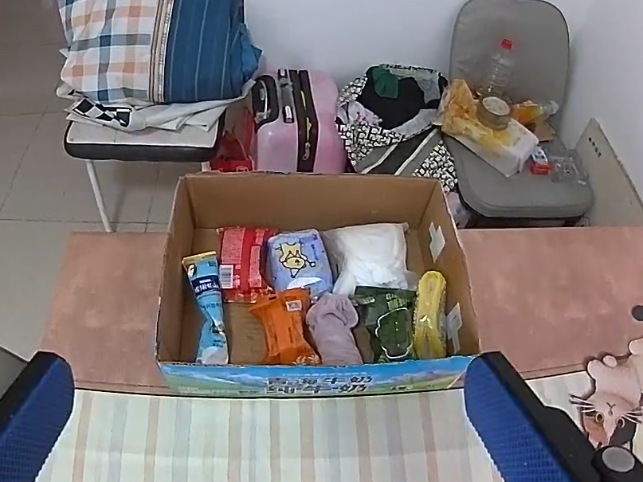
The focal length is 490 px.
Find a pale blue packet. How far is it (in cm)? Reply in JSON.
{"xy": [299, 261], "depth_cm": 62.4}
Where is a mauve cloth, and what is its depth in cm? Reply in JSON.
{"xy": [335, 326], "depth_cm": 54.9}
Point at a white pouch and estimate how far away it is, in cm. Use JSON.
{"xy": [371, 253], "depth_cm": 59.3}
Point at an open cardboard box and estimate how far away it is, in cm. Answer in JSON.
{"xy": [311, 201], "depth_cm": 64.3}
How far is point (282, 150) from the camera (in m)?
1.210
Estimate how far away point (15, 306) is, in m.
1.395
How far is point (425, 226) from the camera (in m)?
0.649
